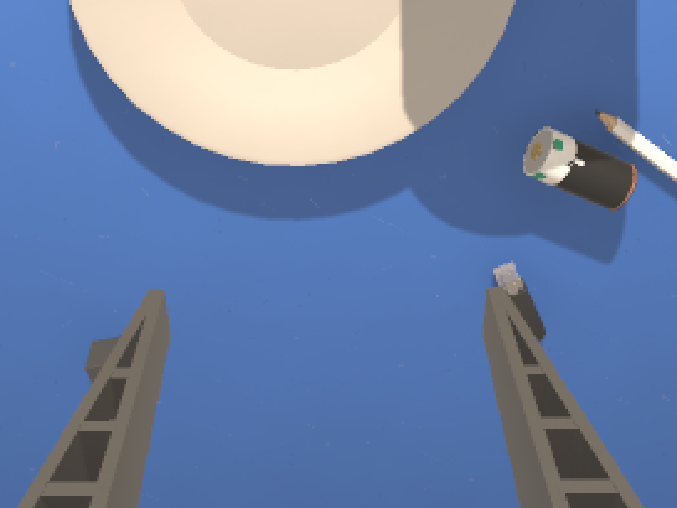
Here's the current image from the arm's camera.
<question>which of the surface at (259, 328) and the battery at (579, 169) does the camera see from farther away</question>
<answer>the surface at (259, 328)</answer>
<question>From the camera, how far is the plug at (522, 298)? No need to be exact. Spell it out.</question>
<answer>forty-nine centimetres</answer>
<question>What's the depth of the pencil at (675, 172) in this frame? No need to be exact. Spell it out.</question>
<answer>forty-five centimetres</answer>
